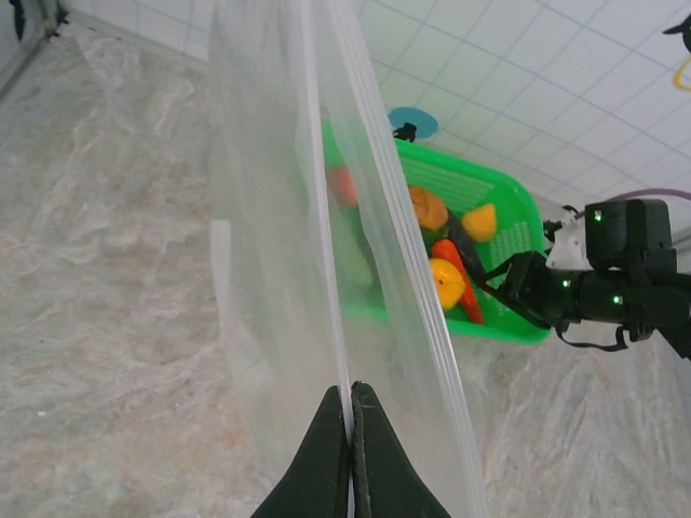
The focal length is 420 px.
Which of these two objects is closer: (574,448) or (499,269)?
(499,269)

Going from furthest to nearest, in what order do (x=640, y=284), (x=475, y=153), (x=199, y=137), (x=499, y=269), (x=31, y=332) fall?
(x=475, y=153), (x=199, y=137), (x=499, y=269), (x=31, y=332), (x=640, y=284)

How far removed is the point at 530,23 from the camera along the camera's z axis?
547mm

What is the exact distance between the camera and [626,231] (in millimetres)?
409

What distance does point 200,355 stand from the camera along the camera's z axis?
478mm

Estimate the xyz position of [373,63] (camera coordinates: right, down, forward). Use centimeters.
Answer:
(4.3, -29.8, 63.4)

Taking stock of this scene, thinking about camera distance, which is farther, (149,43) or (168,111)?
(149,43)

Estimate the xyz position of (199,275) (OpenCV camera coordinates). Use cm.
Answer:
(-17.6, 1.8, 51.3)

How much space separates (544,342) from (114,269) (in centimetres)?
62.1

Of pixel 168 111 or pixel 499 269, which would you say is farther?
pixel 168 111

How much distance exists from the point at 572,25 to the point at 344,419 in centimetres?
64.6

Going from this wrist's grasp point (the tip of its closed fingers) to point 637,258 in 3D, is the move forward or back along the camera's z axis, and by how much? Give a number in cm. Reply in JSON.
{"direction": "forward", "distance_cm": 30.3}

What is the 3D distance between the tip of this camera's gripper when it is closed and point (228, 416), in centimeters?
41.2

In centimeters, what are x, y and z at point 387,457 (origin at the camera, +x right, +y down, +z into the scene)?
(0.6, 2.9, 6.3)

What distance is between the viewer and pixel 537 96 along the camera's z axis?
0.642 meters

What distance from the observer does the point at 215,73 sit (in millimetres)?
637

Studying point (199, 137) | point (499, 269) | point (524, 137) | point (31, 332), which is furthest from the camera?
point (524, 137)

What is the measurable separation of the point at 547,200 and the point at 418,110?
337 mm

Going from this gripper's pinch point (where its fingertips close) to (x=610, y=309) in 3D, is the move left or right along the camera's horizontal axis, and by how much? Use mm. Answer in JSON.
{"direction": "right", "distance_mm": 261}

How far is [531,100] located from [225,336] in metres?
0.567

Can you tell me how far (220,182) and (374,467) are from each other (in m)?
0.548

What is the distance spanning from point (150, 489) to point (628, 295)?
49.6cm

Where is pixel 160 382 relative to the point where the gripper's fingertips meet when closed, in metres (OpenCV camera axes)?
(-0.199, 0.098, 0.357)

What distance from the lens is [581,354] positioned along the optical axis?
685 millimetres

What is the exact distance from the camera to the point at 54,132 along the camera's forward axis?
52.0cm

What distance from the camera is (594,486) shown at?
0.595 metres

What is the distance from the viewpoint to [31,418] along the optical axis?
40.1 cm
